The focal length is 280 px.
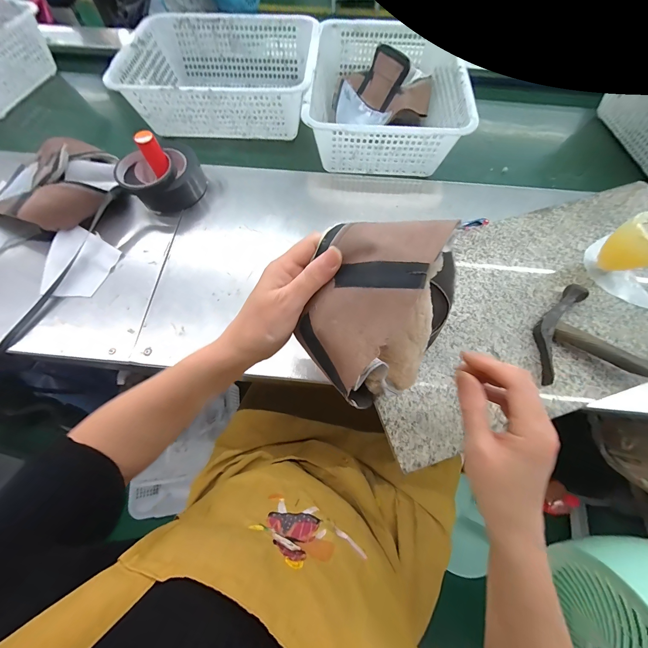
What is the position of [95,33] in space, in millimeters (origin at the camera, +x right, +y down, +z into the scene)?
(-801, -1019, 990)

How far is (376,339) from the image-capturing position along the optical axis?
0.631ft

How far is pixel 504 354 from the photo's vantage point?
15.32 inches

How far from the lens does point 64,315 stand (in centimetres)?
44.2

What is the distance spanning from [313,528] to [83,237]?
545 mm

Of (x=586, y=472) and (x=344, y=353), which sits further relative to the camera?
(x=586, y=472)

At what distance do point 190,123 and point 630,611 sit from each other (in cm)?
99.6

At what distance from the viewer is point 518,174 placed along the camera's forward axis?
0.609 metres

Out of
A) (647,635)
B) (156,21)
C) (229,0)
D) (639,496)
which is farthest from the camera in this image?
(639,496)

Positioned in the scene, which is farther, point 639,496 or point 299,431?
point 639,496

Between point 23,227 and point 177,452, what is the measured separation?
81.8 cm

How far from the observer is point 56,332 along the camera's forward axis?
0.432 m

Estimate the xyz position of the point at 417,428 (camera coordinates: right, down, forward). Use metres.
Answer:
(0.117, 0.132, 0.355)

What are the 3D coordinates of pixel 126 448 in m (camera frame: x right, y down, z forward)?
(-0.186, 0.117, 0.265)

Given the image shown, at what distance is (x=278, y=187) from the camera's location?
1.813 ft

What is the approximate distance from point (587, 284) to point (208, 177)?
671 mm

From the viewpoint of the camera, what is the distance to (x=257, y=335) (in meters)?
0.216

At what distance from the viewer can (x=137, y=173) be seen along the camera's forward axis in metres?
0.501

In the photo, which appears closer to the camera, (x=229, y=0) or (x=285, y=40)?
(x=285, y=40)

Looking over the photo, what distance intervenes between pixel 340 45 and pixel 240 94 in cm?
31.0

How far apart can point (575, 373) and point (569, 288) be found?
0.398 feet

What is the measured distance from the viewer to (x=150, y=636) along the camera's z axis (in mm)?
151

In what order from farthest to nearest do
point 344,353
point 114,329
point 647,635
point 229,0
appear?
point 229,0 > point 114,329 > point 647,635 > point 344,353
